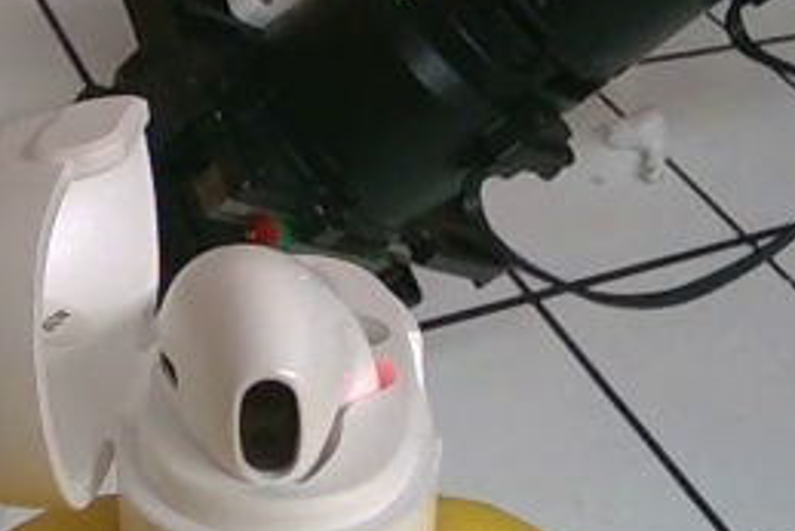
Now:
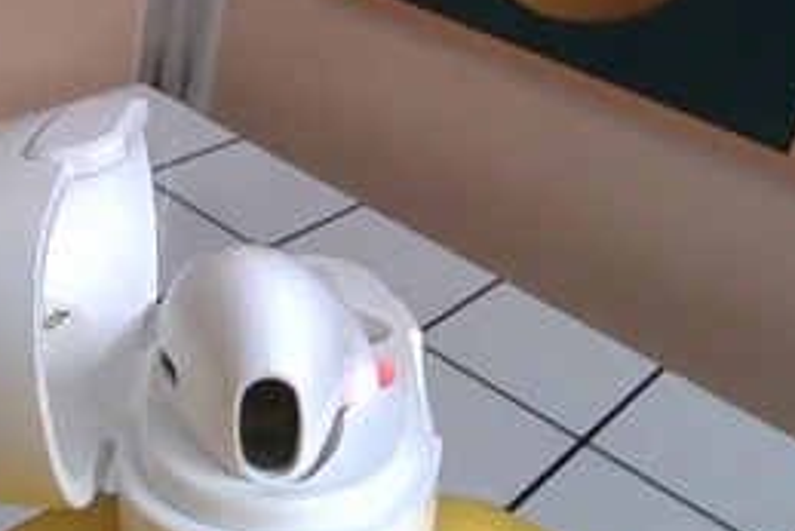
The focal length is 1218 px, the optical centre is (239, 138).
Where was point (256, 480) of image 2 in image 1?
moved
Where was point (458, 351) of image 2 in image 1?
out of view
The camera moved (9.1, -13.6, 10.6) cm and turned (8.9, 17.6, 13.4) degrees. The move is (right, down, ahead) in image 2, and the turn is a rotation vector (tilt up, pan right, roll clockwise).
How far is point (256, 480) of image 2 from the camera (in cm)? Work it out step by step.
Match in image 1: it moved, so can't triangulate
Depth by eye ≈ 7.1 cm
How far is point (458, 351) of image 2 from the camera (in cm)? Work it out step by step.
Match in image 1: out of view, so can't triangulate
Depth by eye ≈ 61.9 cm
